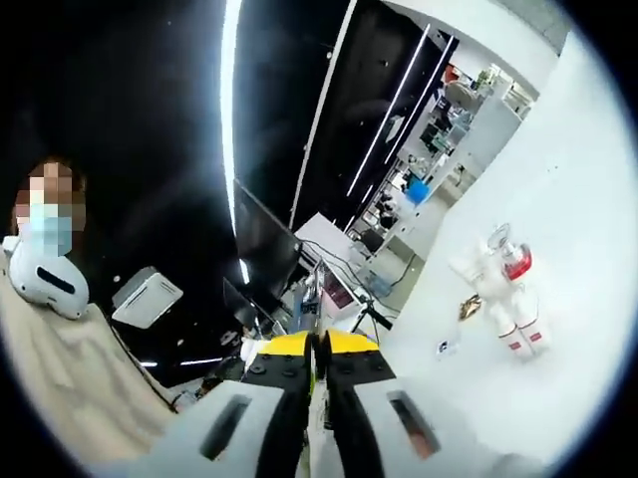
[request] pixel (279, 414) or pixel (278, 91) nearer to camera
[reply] Pixel (279, 414).
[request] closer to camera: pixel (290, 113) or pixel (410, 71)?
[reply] Pixel (290, 113).
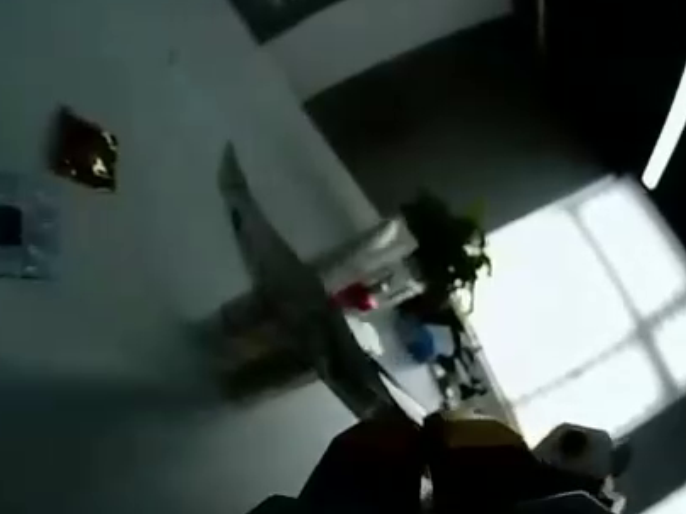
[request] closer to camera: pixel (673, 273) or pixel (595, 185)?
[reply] Pixel (673, 273).
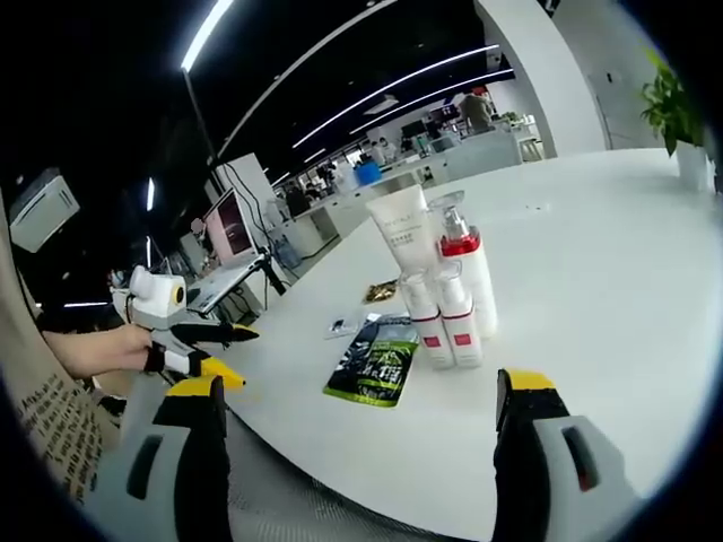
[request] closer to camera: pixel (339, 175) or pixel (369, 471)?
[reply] Pixel (369, 471).
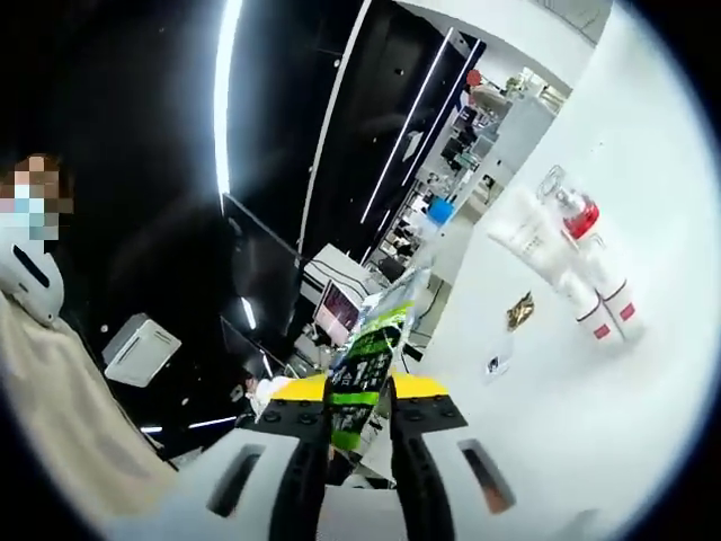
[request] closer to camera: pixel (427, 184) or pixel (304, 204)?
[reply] Pixel (304, 204).
